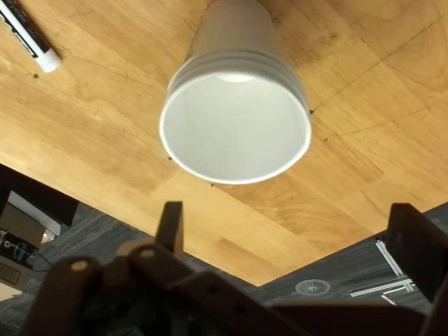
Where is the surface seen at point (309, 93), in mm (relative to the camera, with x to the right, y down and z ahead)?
(82, -71, 367)

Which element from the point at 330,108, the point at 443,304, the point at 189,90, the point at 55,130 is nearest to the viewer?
the point at 443,304

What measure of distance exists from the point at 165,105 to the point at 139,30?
142 mm

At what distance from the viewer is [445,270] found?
123 mm

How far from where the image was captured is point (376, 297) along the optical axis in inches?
101.41

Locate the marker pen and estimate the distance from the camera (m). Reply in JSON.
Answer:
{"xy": [15, 22], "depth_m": 0.304}

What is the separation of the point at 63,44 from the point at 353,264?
224.2cm

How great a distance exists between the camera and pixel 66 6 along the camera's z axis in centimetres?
31.0

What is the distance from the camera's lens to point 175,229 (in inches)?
5.18

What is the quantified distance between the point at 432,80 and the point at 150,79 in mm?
260

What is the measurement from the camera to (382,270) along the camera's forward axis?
7.596 feet

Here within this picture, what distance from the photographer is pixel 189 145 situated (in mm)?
245

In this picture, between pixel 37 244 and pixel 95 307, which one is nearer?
pixel 95 307

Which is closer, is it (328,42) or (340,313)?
(340,313)

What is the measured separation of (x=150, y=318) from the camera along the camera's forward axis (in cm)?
11.6

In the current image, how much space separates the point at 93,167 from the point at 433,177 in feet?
1.299

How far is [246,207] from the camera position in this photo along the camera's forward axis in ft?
1.633

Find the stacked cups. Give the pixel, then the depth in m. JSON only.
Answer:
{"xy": [237, 129], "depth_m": 0.255}

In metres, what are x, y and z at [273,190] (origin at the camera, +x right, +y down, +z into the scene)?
(0.061, 0.028, 0.472)
